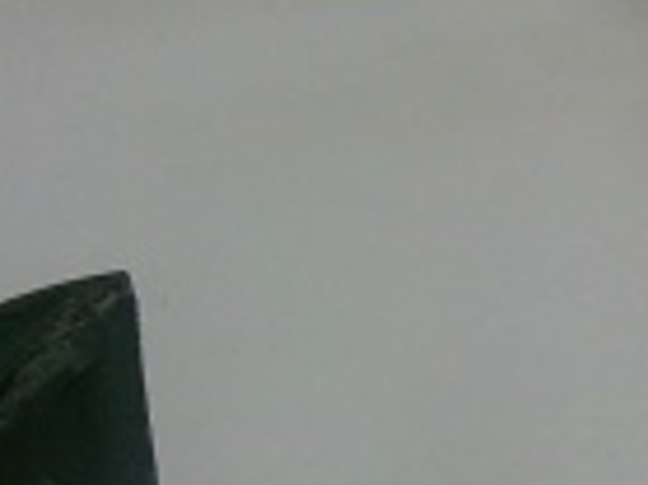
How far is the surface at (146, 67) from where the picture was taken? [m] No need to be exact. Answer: Around 0.36 m.
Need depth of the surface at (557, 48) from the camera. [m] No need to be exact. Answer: It's about 0.36 m away.
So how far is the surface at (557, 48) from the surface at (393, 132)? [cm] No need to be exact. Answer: I get 8 cm.
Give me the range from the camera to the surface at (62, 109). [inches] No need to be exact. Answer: The camera is 13 in from the surface at (62, 109).
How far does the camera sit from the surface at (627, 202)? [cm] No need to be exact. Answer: That's 28 cm.
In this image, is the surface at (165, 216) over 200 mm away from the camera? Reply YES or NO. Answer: YES
